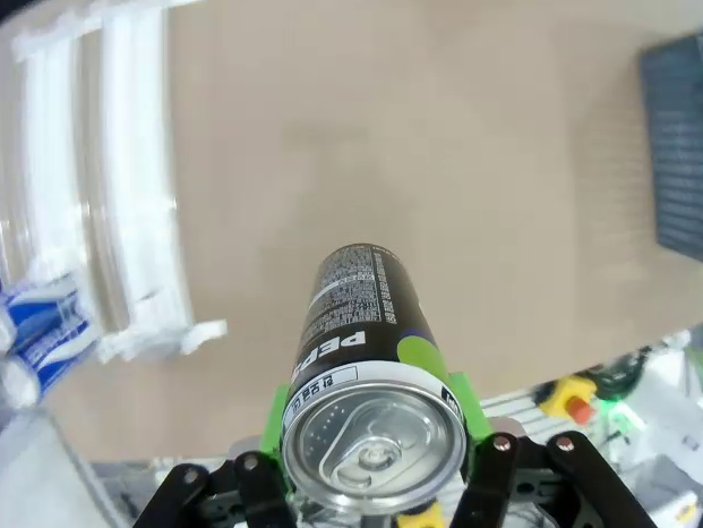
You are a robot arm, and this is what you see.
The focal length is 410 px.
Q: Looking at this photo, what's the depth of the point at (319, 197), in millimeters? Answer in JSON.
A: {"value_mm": 406}
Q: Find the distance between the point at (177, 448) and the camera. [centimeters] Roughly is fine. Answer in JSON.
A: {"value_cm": 45}
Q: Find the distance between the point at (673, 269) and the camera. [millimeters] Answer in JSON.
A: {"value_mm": 467}
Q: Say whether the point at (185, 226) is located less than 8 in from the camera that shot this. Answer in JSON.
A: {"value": false}
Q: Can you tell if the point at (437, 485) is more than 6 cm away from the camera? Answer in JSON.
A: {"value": true}
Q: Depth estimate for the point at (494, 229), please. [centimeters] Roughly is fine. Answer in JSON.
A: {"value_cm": 43}
